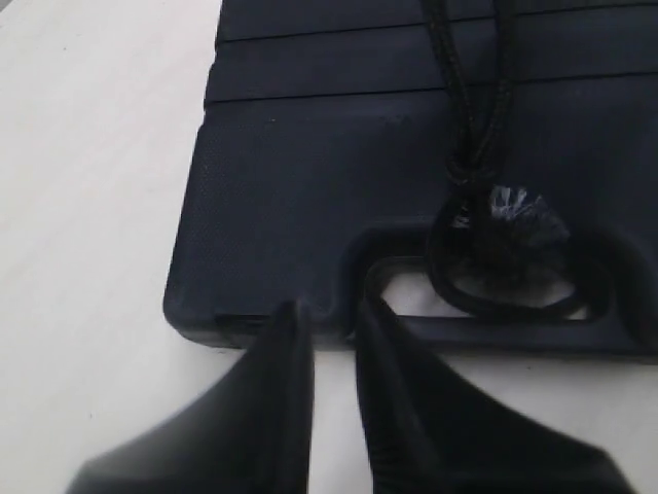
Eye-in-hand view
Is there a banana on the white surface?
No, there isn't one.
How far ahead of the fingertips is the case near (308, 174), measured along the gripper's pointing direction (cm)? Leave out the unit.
11.3
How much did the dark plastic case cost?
The photo can't show what the case cost.
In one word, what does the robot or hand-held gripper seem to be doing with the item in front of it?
Reaching
